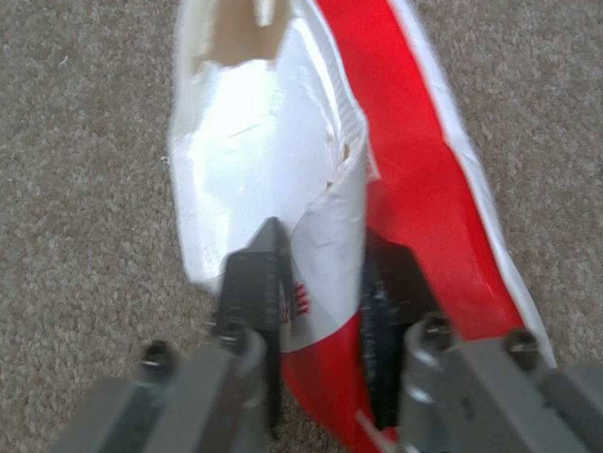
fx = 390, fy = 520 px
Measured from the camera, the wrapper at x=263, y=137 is 131 mm away.
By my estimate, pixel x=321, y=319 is 104 mm from the camera.
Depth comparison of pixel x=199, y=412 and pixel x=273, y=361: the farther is pixel x=273, y=361.
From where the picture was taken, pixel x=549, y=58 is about 178 mm away.
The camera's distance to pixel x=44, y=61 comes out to 196 mm.
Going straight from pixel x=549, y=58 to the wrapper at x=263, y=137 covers 135 mm.
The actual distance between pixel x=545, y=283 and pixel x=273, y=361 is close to 111 mm.
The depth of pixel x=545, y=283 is 144 mm.
